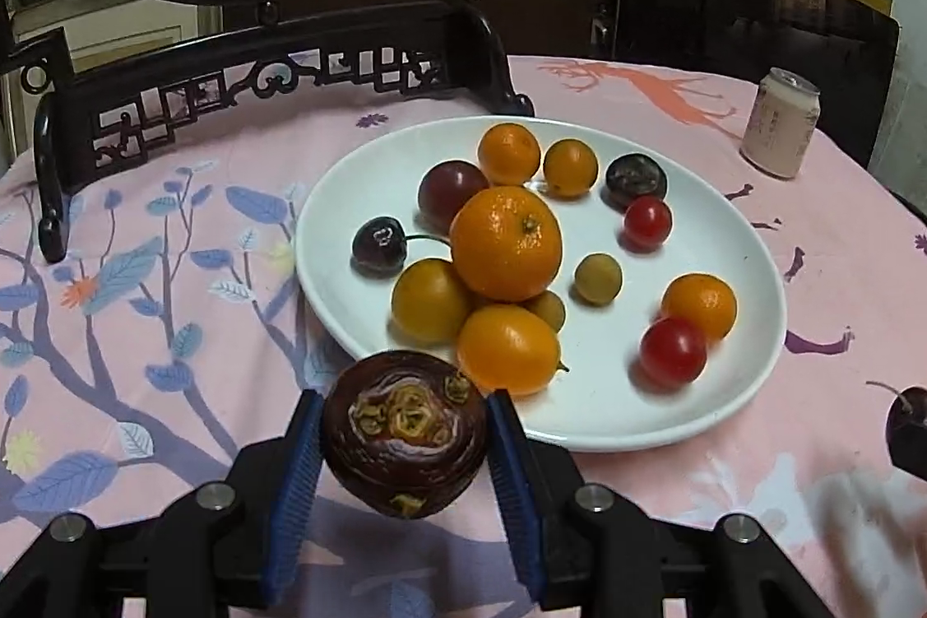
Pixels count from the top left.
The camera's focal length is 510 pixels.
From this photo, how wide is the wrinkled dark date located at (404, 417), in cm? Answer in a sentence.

Side to side, the width of the wrinkled dark date located at (404, 417) is about 3.7cm.

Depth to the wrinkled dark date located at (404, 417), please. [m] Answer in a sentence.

Seen from the camera, the wrinkled dark date located at (404, 417) lies at a depth of 0.105m.

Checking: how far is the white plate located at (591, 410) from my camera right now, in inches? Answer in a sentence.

The z-distance from the camera to the white plate located at (591, 410) is 7.6in.

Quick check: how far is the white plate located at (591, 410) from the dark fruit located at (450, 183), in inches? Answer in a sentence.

The distance separating the white plate located at (591, 410) and the dark fruit located at (450, 183) is roughly 5.4in.

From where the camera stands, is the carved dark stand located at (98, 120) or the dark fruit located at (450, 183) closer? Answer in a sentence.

Of the carved dark stand located at (98, 120) and the dark fruit located at (450, 183), the camera is closer to the dark fruit.

